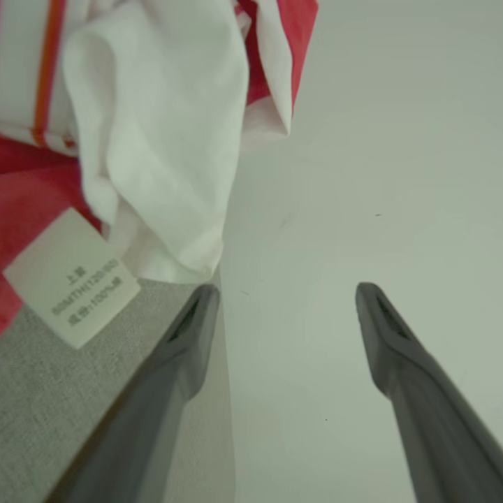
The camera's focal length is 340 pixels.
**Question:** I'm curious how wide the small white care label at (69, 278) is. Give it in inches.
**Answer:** 1.1

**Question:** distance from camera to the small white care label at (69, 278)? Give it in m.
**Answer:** 0.085

